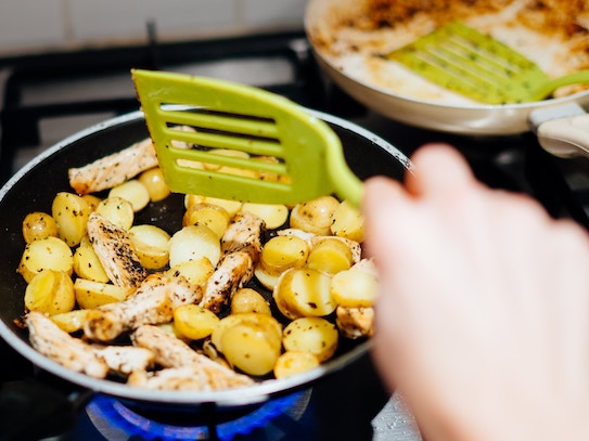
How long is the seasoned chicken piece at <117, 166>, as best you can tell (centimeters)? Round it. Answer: 9 centimeters
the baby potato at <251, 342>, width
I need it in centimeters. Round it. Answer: 3 centimeters
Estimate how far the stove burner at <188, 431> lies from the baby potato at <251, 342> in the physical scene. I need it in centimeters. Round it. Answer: 7 centimeters
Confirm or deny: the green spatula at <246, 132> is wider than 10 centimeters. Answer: No
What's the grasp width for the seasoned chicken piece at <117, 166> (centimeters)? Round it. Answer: 2 centimeters
